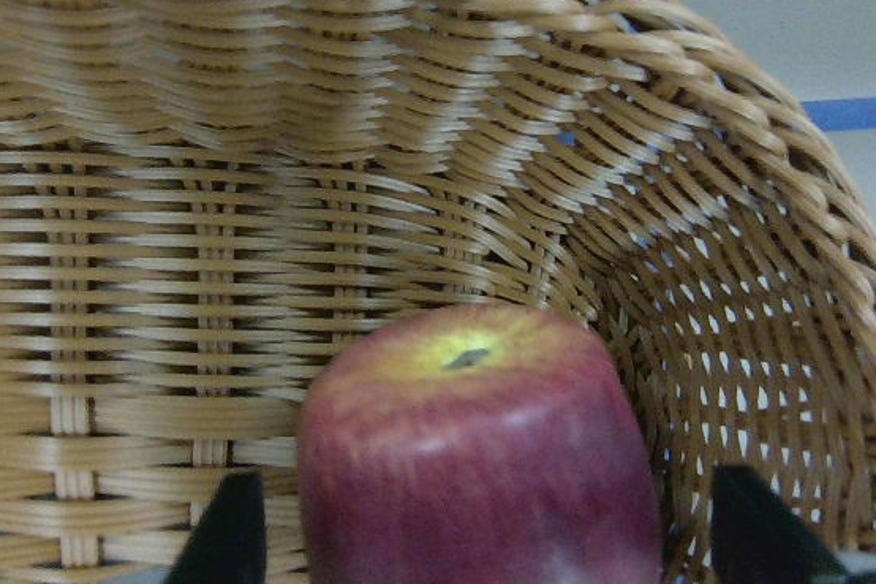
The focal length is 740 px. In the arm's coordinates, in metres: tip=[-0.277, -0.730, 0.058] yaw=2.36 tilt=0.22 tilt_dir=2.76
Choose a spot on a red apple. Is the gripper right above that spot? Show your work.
Red apple: pixel (471, 448)
Where the gripper would land: (482, 485)
Error right in the image ~ -0.006 m
Error up in the image ~ 0.015 m
Image right, in the arm's axes = (cos(yaw), sin(yaw)) = (cos(2.36), sin(2.36)) = (-0.710, 0.704)
Image up, in the arm's axes = (-sin(yaw), cos(yaw)) = (-0.704, -0.710)
Move = error right * image right + error up * image up = -0.006 * (-0.710, 0.704) + 0.015 * (-0.704, -0.710) = (-0.006, -0.015) m
Goal = tip + move = (-0.277, -0.730) + (-0.006, -0.015) = (-0.283, -0.745) m
Distance to move = sqrt((-0.006)**2 + (-0.015)**2) = 0.016 m
Lined up (within 0.02 m)? 0.016 < 0.02, so yes
